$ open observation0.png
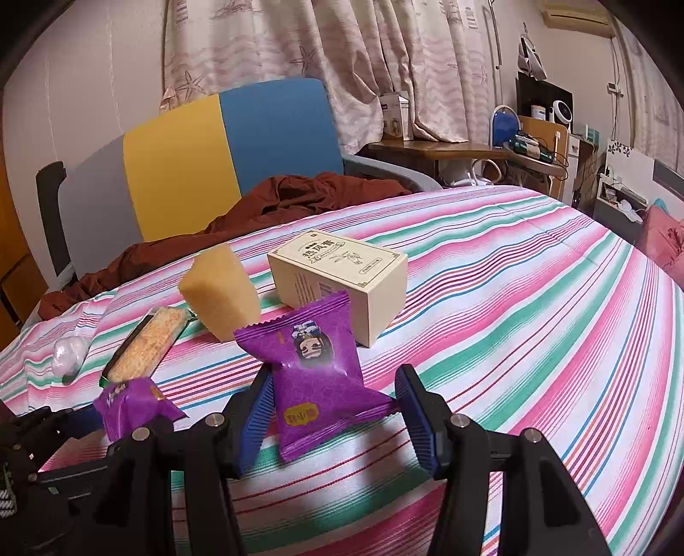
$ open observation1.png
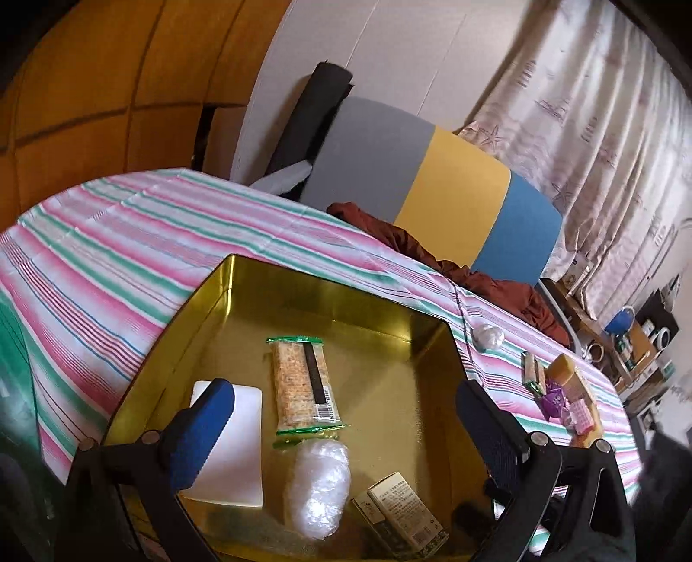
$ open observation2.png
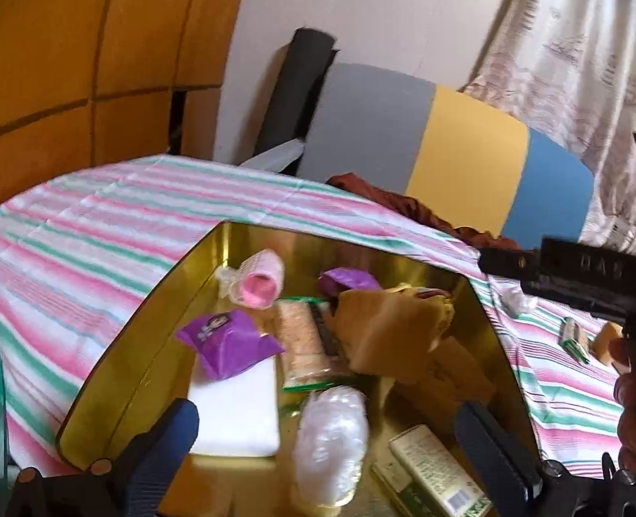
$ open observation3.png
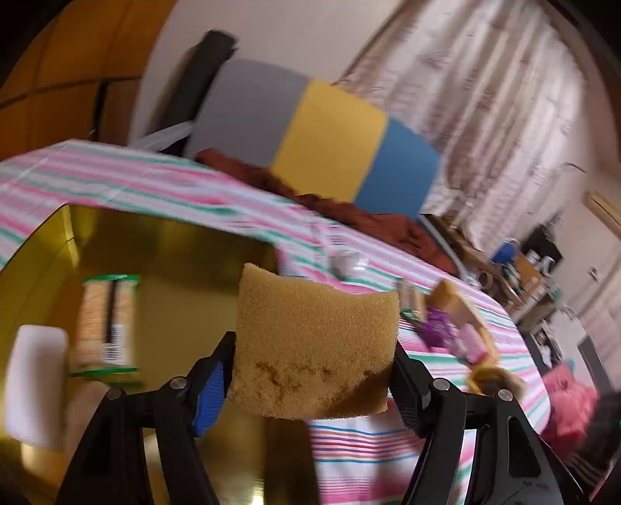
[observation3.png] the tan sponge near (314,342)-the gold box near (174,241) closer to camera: the tan sponge
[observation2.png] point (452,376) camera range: 8 in
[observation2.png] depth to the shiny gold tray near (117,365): 6 in
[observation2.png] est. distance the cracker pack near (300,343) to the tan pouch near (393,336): 3 in
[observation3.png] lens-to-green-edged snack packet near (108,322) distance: 5 in
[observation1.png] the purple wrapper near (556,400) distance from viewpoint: 12 in
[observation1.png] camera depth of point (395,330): 13 in
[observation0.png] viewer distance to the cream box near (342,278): 6 in
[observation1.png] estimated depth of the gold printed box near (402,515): 5 in
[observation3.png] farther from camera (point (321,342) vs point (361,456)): point (361,456)
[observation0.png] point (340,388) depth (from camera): 4 in
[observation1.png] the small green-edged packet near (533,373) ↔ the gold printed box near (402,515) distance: 15 in
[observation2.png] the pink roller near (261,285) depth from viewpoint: 10 in
